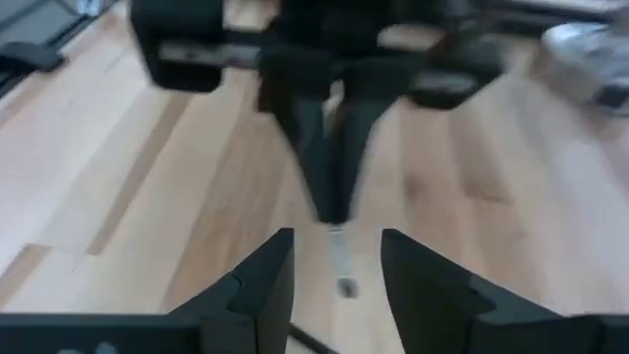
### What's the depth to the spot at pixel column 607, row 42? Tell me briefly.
0.353 m from the camera.

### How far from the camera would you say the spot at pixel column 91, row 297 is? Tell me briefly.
Somewhere near 0.179 m.

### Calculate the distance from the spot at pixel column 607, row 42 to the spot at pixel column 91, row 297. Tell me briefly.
The distance is about 0.478 m.

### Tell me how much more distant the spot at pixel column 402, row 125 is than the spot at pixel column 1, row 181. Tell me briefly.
Around 0.083 m, I think.

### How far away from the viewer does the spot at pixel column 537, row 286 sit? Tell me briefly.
The camera is 0.213 m from the spot at pixel column 537, row 286.

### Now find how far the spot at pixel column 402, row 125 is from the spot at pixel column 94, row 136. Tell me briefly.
I'd say 0.242 m.

